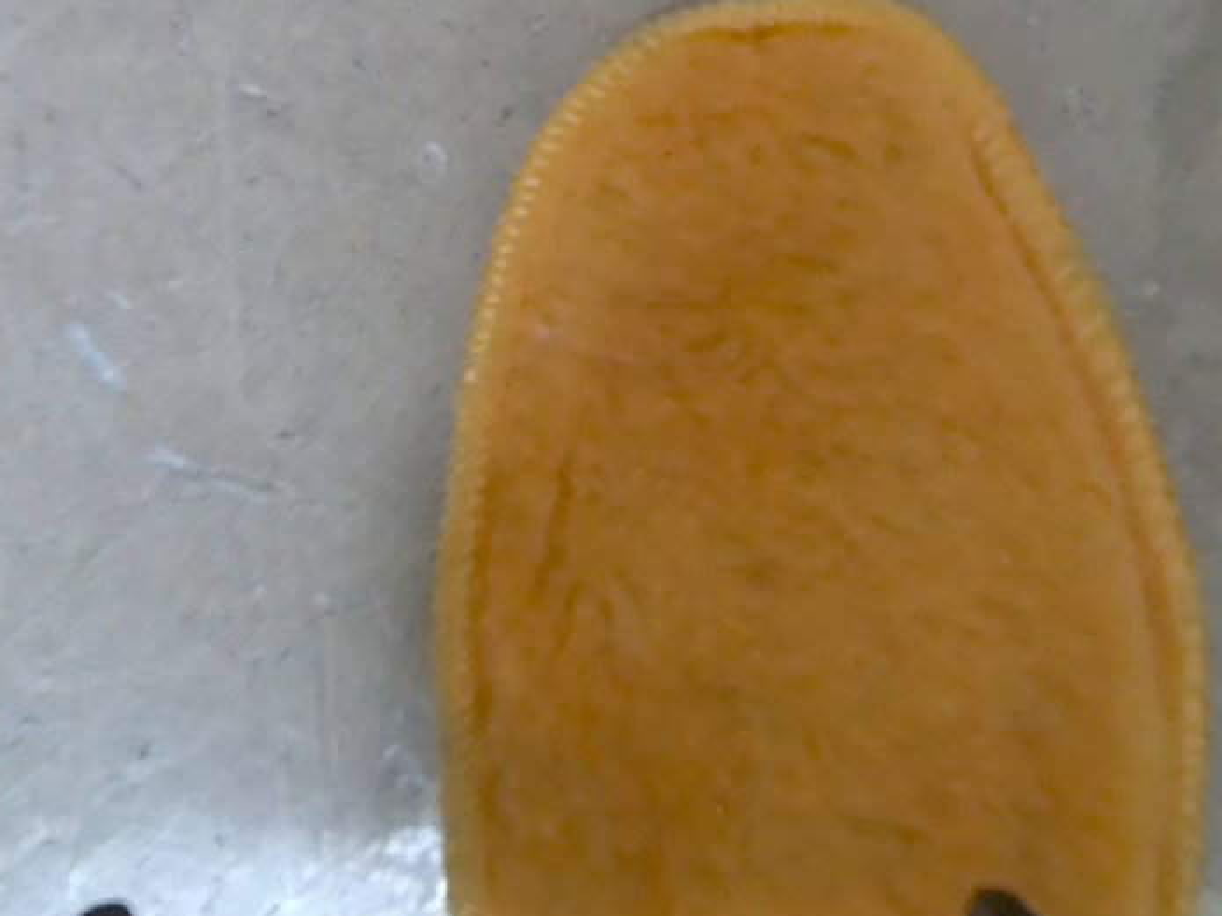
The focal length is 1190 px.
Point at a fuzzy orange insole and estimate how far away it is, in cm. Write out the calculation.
Location: (823, 628)
Opposite edges: (438, 671), (1203, 663)
Span in pixels = √((1203 - 438)² + (671 - 663)²) = 765 px
True span ≈ 7.7 cm
Distance from the camera = focal length · true span / span in pixels = 1190 · 7.7 / 765 = 12.0 cm
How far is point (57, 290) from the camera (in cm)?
13.3
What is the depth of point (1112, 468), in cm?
11.9
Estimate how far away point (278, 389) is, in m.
0.132
